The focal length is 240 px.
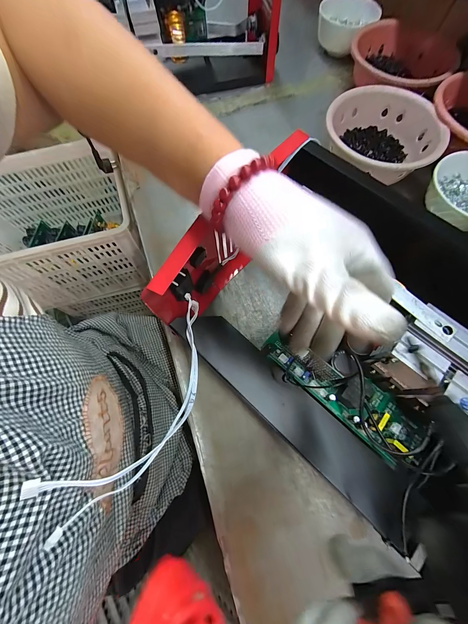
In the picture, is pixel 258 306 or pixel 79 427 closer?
pixel 79 427

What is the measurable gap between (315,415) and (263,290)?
184mm

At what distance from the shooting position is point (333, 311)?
13.5 centimetres

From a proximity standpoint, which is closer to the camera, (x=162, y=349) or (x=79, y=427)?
(x=79, y=427)

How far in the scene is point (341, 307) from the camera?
0.132 m

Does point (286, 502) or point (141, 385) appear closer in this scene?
point (286, 502)

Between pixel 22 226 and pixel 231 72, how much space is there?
2.847 feet

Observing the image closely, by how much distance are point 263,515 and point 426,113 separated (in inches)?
24.60

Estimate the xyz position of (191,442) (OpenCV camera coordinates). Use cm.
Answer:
(-7.2, 21.7, 40.1)

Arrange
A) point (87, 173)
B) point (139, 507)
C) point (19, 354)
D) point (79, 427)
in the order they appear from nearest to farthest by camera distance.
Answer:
point (19, 354), point (79, 427), point (139, 507), point (87, 173)

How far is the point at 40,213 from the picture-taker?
86.0 centimetres

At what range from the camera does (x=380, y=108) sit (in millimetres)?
418

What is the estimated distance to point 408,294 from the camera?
240mm

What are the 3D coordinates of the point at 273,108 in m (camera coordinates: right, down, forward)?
(0.085, -0.432, 0.512)

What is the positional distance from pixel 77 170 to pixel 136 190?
21.41 inches

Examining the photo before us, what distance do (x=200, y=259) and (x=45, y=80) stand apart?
184mm

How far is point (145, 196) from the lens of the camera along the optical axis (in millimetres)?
433

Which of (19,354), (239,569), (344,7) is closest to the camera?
(19,354)

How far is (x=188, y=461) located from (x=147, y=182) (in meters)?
0.473

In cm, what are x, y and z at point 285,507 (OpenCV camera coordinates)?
(5.8, 22.2, 27.4)

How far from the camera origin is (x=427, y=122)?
15.30 inches

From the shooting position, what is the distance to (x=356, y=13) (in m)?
0.505

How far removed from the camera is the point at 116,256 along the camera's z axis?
0.716m
